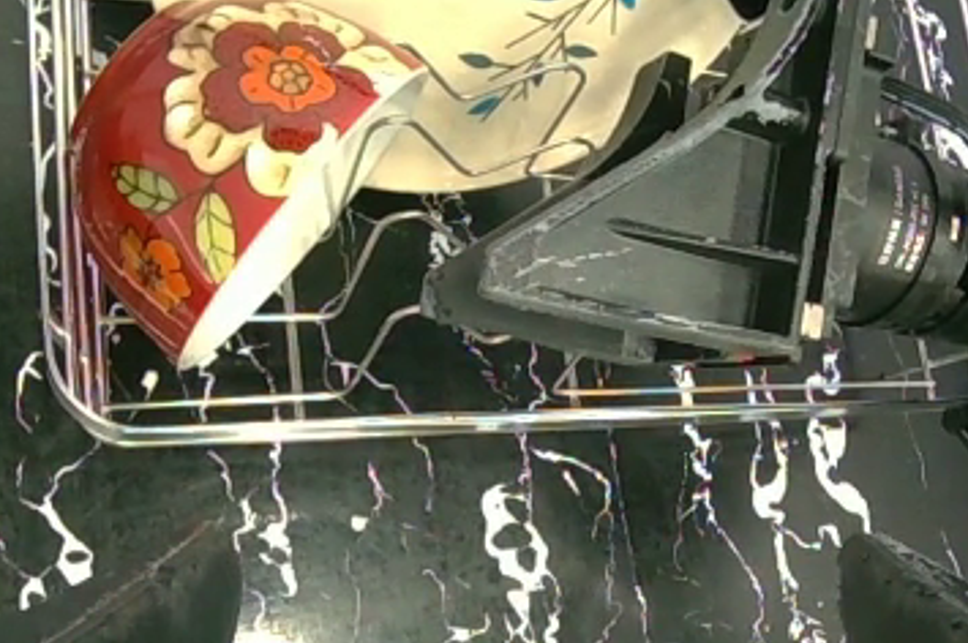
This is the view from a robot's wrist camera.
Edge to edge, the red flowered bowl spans 3.8 inches.
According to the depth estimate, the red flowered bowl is 10.4 inches from the camera.
